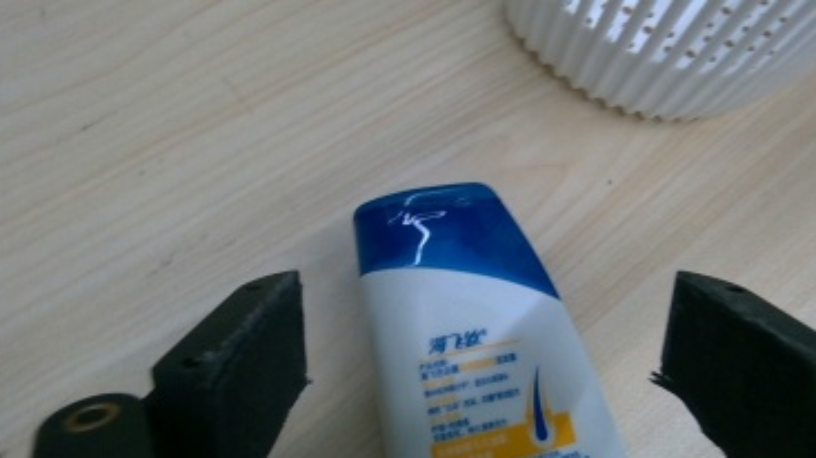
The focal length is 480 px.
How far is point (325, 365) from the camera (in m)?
0.148
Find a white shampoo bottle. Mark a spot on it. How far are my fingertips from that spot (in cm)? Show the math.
Where the fingertips would meet: pixel (483, 298), depth: about 11.4 cm
White shampoo bottle: pixel (494, 425), depth: about 11.1 cm
Forward = object depth - fingertip depth = 11.1 - 11.4 = -0.3 cm
Right of the fingertips: about 0.2 cm
Down from the fingertips: about 2.9 cm
Distance = sqrt(forward^2 + right^2 + down^2) = sqrt((-0.3)^2 + 0.2^2 + 2.9^2) = 2.9 cm
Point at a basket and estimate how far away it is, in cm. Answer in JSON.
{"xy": [692, 54], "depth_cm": 14.6}
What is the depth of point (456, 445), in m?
0.109
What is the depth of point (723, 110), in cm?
17.4
